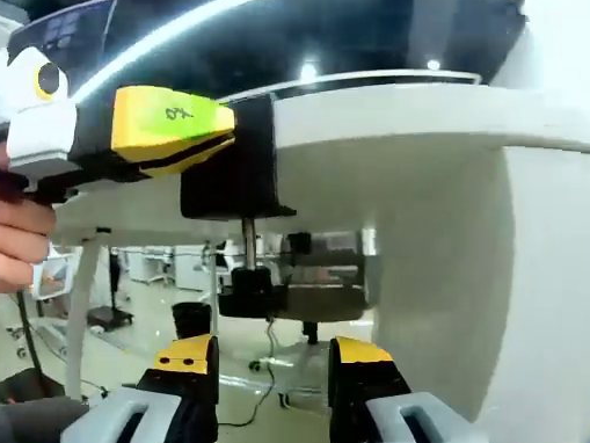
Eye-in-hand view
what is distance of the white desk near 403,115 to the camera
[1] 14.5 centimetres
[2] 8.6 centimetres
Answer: 2
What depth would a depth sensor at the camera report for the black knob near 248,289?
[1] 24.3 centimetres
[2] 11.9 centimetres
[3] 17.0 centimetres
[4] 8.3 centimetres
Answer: 2
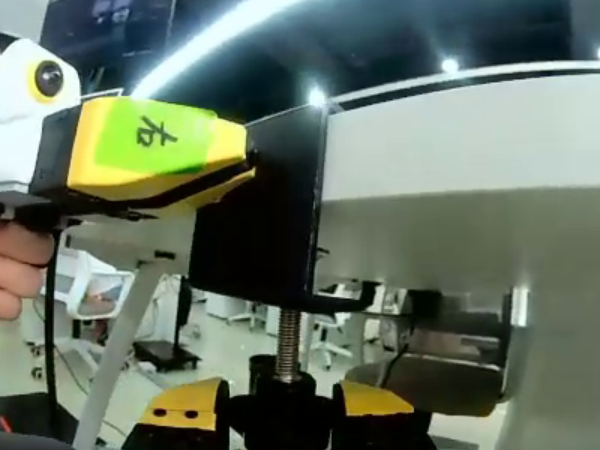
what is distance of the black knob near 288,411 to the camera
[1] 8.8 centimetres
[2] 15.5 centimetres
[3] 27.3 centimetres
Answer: 1
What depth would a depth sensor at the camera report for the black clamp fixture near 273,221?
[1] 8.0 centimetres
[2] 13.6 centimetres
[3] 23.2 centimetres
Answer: 1
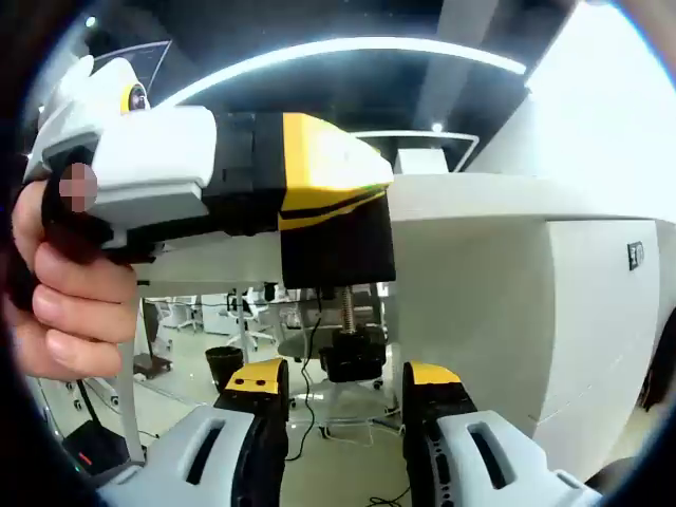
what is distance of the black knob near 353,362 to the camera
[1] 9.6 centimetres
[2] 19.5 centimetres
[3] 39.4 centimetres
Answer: 1
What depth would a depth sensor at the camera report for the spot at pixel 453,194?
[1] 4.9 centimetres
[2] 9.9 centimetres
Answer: 2
